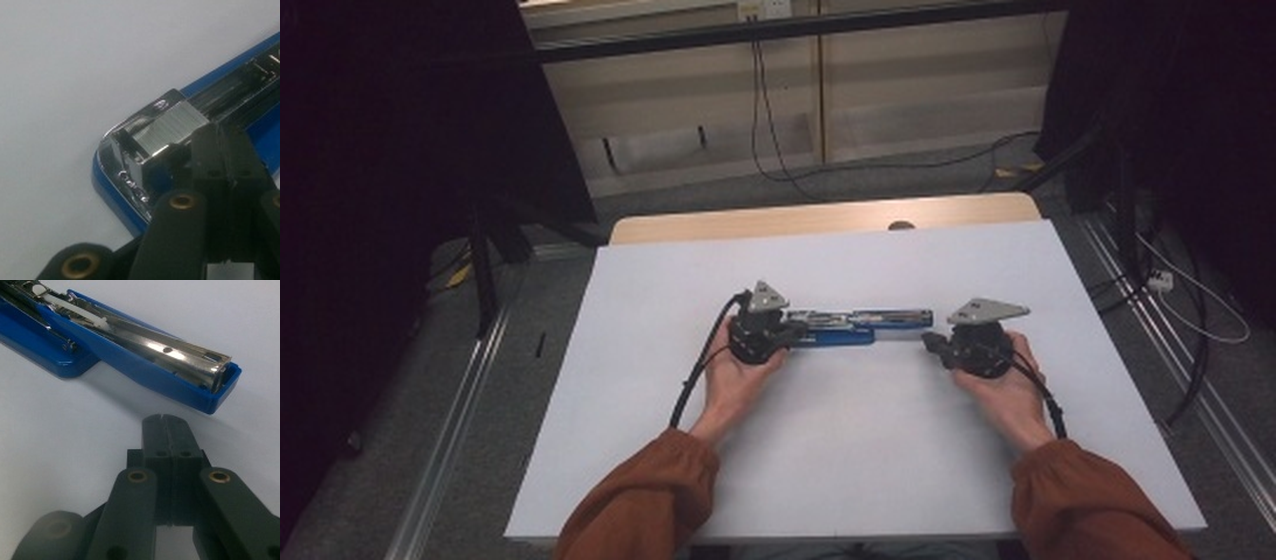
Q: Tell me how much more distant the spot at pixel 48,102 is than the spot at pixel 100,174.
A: 1.5 inches
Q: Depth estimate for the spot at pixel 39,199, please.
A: 5.2 inches
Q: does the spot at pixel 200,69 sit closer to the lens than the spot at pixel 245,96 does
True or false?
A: false
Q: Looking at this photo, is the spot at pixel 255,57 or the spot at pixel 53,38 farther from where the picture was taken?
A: the spot at pixel 53,38
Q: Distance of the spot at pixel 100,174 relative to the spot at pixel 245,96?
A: 2.5 inches
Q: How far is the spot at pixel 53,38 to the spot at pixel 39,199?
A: 3.9 inches
